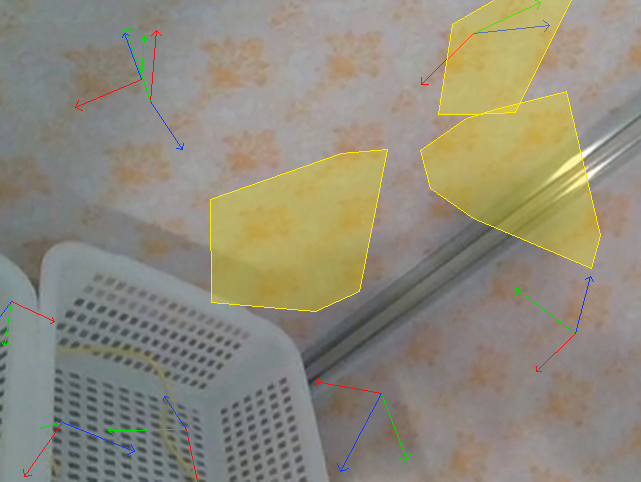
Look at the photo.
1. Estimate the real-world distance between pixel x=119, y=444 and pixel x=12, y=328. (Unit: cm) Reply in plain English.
I get 17.1 cm.
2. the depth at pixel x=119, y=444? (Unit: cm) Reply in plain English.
Roughly 65.5 cm from the viewpoint.
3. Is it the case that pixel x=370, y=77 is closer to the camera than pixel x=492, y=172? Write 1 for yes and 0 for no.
1
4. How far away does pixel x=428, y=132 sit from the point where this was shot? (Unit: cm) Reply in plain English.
It's about 70.0 cm away.
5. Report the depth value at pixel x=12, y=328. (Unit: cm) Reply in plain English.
The camera is 53.2 cm from pixel x=12, y=328.
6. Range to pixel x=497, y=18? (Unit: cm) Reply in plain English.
61.8 cm, roughly.
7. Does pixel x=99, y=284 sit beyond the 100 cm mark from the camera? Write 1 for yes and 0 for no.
0
